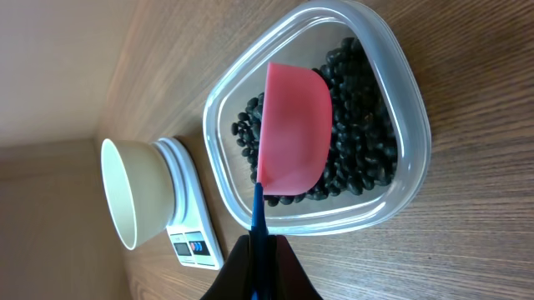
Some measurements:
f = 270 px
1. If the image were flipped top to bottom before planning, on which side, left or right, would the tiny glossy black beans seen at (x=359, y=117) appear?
Right.
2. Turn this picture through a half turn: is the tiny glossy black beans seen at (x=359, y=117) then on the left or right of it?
Left.
